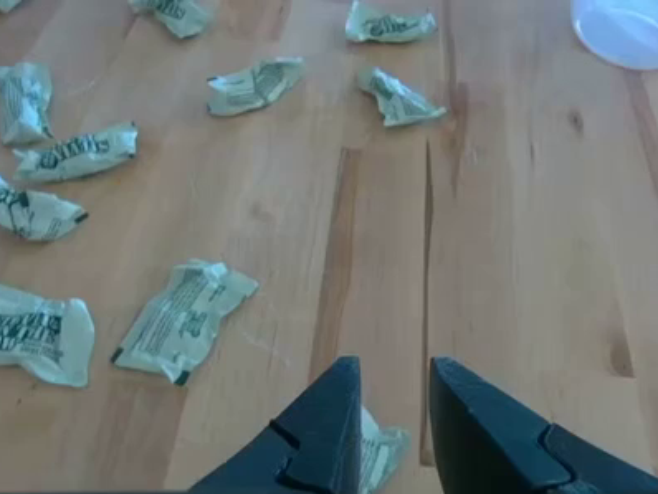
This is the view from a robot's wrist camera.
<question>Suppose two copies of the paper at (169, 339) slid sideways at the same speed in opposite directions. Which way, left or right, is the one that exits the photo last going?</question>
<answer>right</answer>
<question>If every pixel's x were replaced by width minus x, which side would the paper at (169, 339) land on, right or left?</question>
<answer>right</answer>
